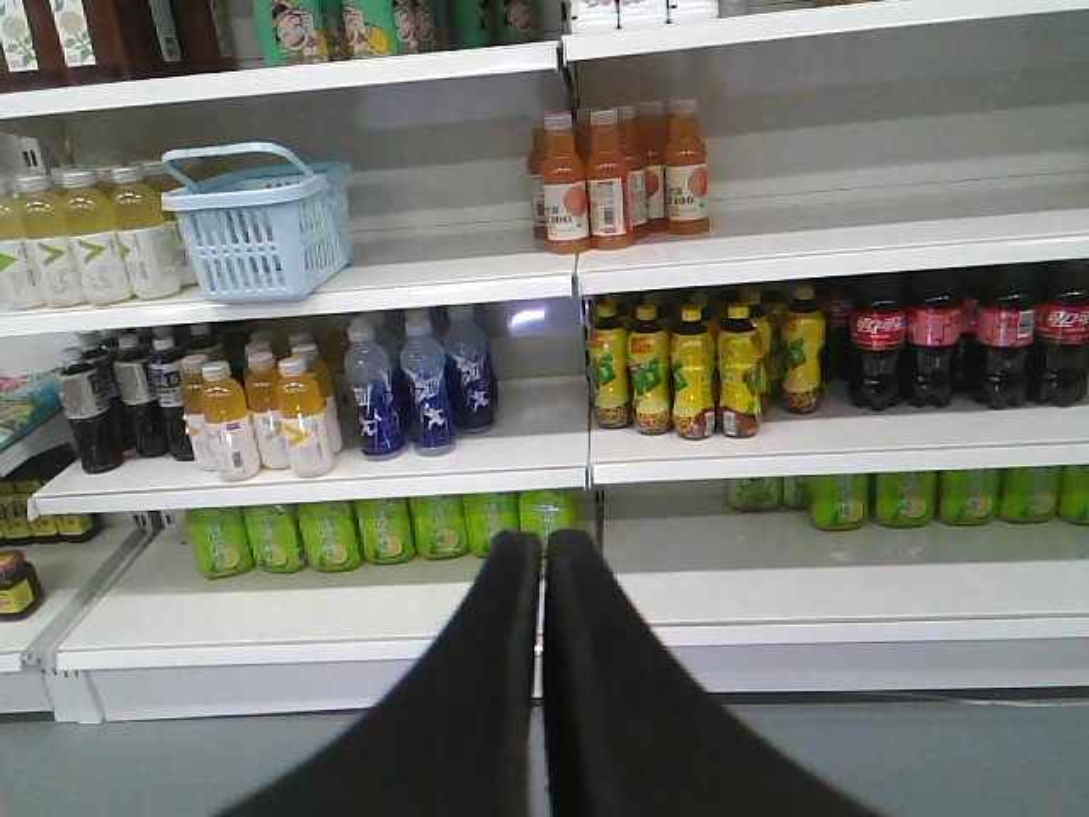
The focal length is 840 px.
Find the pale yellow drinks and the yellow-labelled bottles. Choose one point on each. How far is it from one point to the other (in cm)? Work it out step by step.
Pale yellow drinks: at (85, 247), depth ≈ 118.8 cm
Yellow-labelled bottles: at (695, 366), depth ≈ 126.2 cm
Gap across the image ≈ 88.5 cm
Depth gap = 126.2 - 118.8 = 7.4 cm
Total distance = √(gap across the image² + depth gap²) = √(88.5² + 7.4²) = 88.8 cm
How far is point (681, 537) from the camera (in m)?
1.510
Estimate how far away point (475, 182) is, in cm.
146.9
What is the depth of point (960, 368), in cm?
133.5
